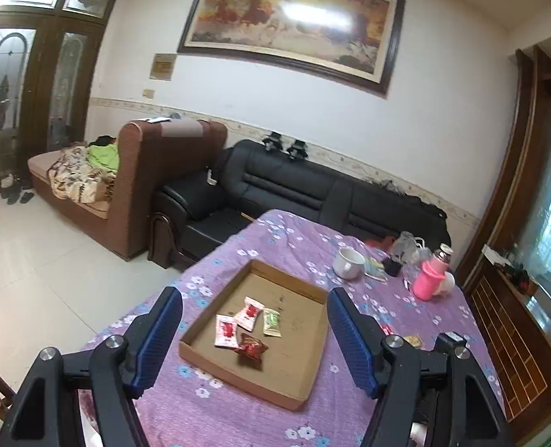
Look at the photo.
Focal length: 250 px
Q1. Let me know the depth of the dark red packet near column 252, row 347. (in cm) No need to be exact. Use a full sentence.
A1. The camera is separated from the dark red packet near column 252, row 347 by 35 cm.

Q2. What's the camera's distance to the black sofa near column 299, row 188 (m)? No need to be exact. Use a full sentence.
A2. Relative to the camera, the black sofa near column 299, row 188 sits at a depth of 1.75 m.

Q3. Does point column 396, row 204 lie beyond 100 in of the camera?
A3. No

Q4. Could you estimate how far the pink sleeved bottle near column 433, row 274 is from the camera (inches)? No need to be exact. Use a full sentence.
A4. Along the camera's viewing axis, the pink sleeved bottle near column 433, row 274 is 26 in out.

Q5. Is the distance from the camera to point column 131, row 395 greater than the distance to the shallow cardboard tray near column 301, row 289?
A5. No

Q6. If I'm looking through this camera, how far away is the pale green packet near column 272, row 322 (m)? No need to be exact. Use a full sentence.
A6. The z-distance from the camera to the pale green packet near column 272, row 322 is 0.44 m.

